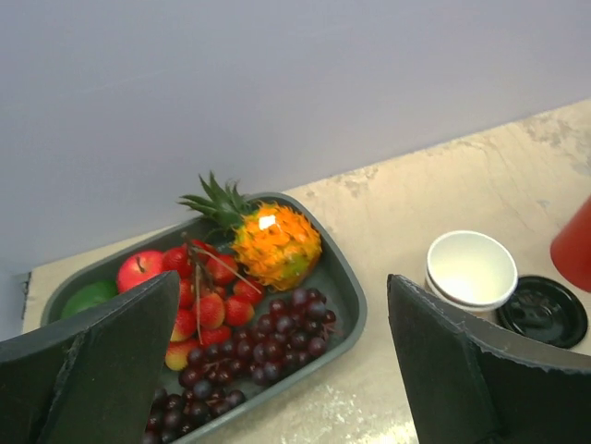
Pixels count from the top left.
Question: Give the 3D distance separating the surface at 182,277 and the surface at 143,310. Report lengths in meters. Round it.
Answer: 0.33

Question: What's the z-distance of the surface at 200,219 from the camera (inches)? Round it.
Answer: 19

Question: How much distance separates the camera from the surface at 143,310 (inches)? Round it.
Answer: 4

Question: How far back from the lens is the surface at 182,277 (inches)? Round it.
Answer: 17

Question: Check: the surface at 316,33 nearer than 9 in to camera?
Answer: No

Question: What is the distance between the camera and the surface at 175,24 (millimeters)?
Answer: 371

